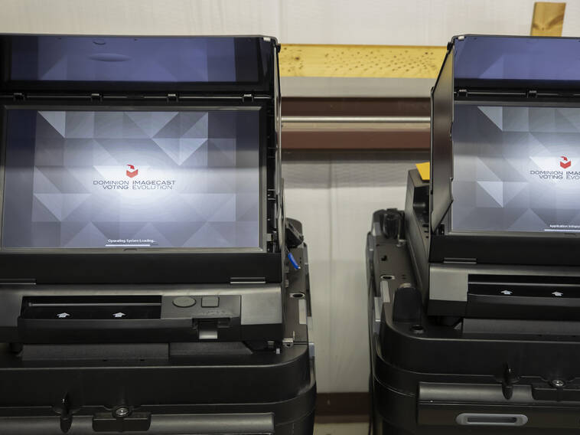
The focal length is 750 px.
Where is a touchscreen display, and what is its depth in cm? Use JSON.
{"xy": [131, 178], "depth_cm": 113.4}
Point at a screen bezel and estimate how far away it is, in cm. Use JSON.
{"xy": [128, 109], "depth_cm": 115.1}
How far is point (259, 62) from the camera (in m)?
1.102
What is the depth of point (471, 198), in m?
1.162
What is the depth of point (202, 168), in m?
1.142
